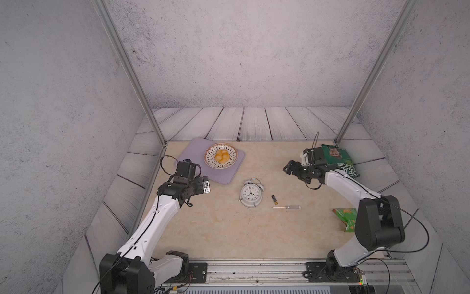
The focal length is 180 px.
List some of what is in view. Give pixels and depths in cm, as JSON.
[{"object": "yellow fruit in bowl", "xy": [222, 156], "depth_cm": 110.6}]
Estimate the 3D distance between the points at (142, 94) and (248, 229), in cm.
88.4
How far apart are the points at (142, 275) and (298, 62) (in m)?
0.986
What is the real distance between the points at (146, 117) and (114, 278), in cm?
86.5
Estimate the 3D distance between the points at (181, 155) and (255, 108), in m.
0.536
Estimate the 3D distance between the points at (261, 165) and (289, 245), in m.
0.454
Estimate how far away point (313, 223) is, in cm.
88.2
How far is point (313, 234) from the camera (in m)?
0.847
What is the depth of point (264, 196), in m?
0.973
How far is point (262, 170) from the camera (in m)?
1.083
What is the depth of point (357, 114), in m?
1.071
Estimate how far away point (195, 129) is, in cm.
120.0
